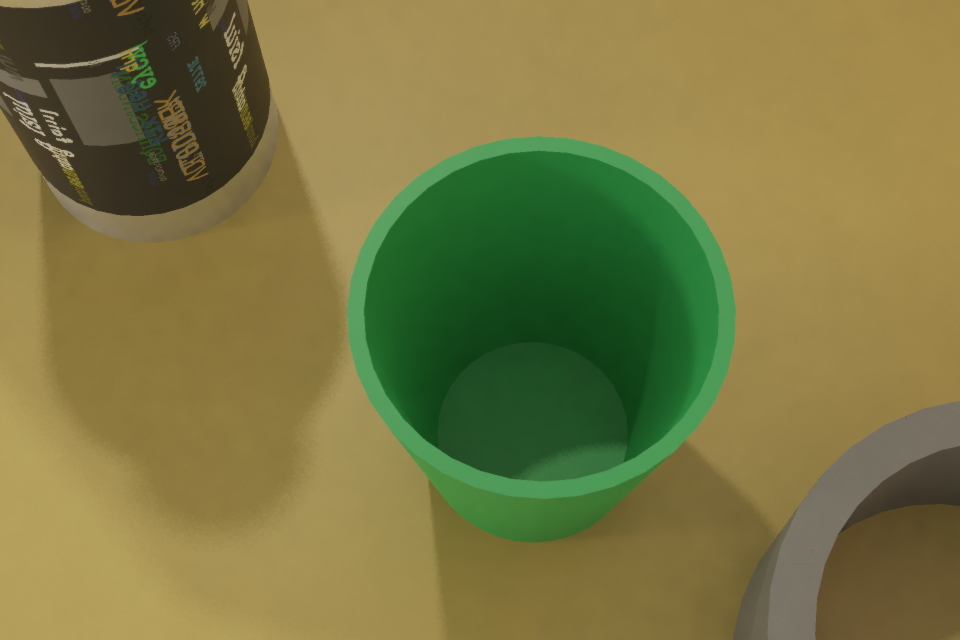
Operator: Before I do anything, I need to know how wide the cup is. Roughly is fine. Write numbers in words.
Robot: Seven centimetres
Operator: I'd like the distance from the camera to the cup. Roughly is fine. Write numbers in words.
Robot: Thirty-five centimetres
